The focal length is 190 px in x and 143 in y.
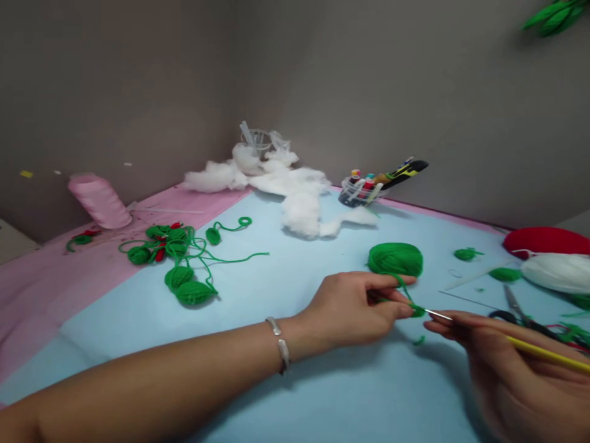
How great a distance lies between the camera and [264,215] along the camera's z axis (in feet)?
1.29

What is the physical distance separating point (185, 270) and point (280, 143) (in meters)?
0.44

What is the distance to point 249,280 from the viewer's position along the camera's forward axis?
26.5cm

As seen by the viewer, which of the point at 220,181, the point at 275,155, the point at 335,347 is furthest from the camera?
the point at 275,155

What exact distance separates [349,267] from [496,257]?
0.30 metres

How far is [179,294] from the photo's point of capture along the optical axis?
200 millimetres

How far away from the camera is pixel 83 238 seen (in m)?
0.24

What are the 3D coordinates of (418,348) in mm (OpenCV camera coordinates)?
(135, 192, 257)

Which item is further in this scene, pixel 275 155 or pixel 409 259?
pixel 275 155

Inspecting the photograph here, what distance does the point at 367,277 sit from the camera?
0.21 m

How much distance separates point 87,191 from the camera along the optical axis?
0.692 ft

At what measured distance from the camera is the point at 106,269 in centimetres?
21.6

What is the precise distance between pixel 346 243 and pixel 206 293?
0.27 meters

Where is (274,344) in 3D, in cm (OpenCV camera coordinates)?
(-1.8, 13.2, 15.7)

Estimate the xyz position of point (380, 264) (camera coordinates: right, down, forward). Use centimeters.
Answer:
(11.7, 8.2, 31.2)

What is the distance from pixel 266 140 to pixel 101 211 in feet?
1.48

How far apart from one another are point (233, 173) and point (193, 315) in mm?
357

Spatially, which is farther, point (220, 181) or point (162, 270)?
point (220, 181)

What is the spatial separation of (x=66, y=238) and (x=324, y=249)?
425mm

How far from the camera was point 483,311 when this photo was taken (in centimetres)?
32.4

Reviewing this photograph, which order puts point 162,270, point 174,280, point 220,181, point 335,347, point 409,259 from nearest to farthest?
point 335,347, point 174,280, point 162,270, point 409,259, point 220,181

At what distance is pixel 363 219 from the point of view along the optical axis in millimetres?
432

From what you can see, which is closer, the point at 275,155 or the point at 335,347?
the point at 335,347
